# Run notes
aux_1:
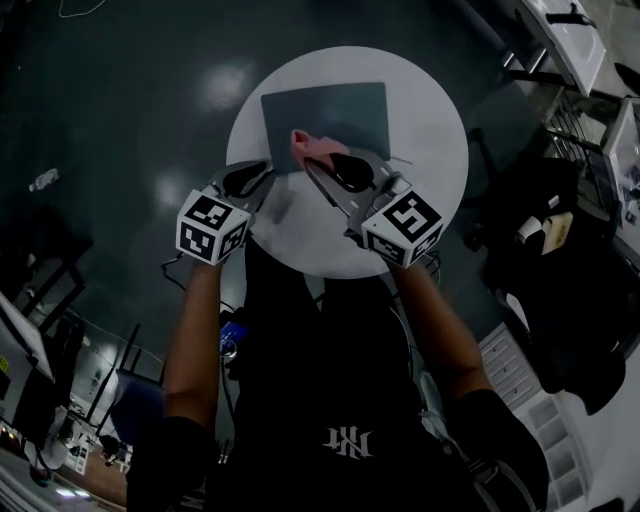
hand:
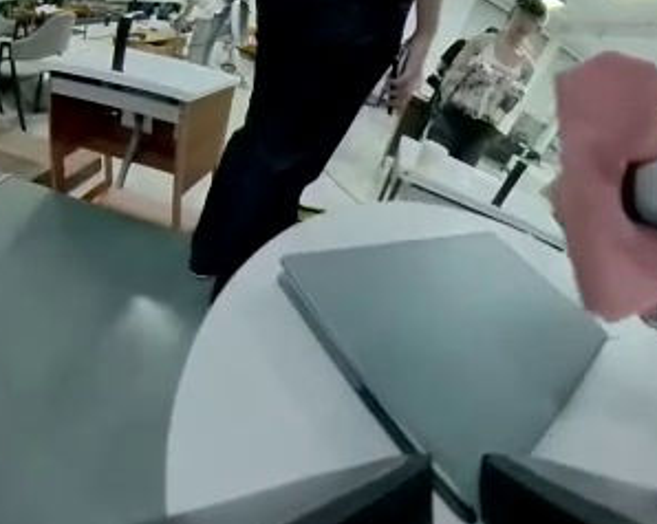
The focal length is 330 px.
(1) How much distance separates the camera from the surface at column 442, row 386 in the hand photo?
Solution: ~14.6 centimetres
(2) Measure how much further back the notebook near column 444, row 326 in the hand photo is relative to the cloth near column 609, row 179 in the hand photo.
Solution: ~9.3 centimetres
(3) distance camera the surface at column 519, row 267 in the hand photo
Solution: ~26.3 centimetres
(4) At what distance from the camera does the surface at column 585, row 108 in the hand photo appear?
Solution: ~8.5 centimetres
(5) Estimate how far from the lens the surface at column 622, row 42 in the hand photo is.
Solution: ~290.1 centimetres
